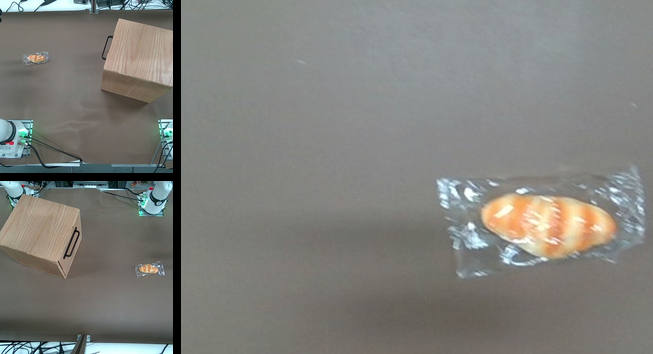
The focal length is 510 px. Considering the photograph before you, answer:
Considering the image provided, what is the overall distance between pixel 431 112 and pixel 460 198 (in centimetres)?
9.0

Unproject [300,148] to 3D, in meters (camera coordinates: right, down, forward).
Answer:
(-0.117, -0.028, 0.528)

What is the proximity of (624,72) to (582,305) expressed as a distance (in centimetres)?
24.2

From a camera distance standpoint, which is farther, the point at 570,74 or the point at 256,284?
the point at 256,284

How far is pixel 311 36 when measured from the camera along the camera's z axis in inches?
20.36

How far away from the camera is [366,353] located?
0.55 metres

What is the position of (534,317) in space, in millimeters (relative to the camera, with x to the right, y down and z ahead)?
(126, 151, 533)

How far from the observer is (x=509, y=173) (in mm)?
519

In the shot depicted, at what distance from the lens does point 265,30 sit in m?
0.52

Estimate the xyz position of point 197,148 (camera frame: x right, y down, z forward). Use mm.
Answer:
(-222, -28, 533)

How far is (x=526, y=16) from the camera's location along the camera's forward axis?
505 mm

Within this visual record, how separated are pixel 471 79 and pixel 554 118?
0.09 metres

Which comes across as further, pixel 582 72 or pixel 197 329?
pixel 197 329

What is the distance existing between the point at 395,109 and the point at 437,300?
20.2 cm

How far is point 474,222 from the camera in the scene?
52.0 cm

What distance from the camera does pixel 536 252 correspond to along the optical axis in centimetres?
50.3

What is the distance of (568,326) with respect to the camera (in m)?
0.53

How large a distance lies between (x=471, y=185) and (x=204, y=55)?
292 mm

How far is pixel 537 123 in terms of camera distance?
0.51 metres

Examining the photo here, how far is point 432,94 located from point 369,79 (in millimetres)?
64
